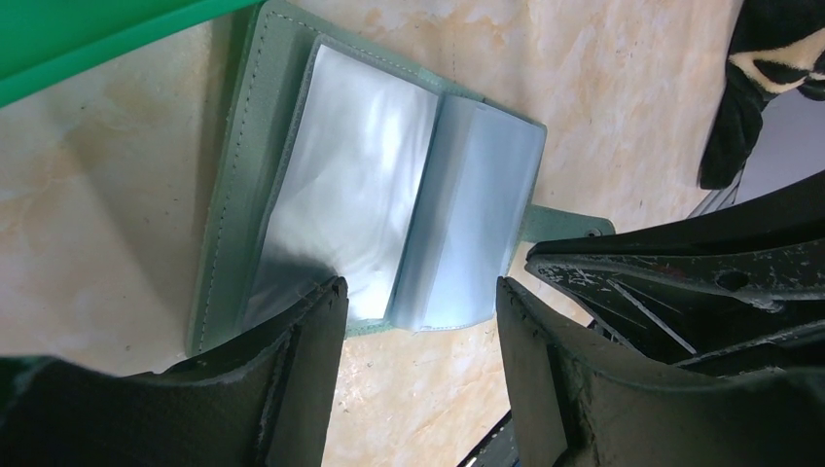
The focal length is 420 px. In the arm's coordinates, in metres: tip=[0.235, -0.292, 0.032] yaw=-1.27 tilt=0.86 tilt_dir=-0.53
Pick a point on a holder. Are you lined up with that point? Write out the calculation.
Holder: at (389, 224)
Going straight down, the gripper lands at: (385, 269)
Error right in the picture ≈ 0.003 m
Error up in the picture ≈ 0.019 m
Picture right, in the arm's axes = (cos(yaw), sin(yaw)) = (cos(-1.27), sin(-1.27)) = (0.296, -0.955)
Picture up, in the arm's axes = (-sin(yaw), cos(yaw)) = (0.955, 0.296)
Move = error right · picture right + error up · picture up = 0.003 · (0.296, -0.955) + 0.019 · (0.955, 0.296) = (0.019, 0.003) m
Goal = tip + move = (0.235, -0.292) + (0.019, 0.003) = (0.254, -0.289) m
Length of the move = √(0.019² + 0.003²) = 0.019 m
Lined up (within 0.02 m)? 0.019 < 0.02, so yes
